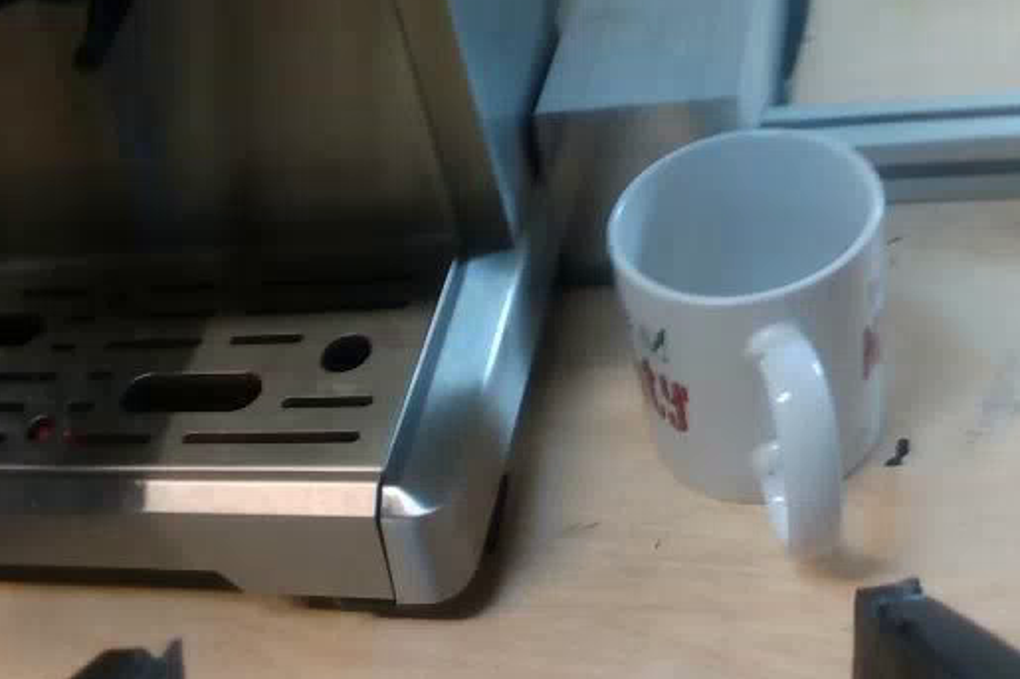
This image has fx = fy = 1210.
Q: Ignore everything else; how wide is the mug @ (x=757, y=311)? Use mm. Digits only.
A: 76
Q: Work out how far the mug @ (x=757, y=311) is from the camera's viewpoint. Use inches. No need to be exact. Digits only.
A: 13
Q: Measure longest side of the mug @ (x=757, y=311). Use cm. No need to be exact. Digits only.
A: 12
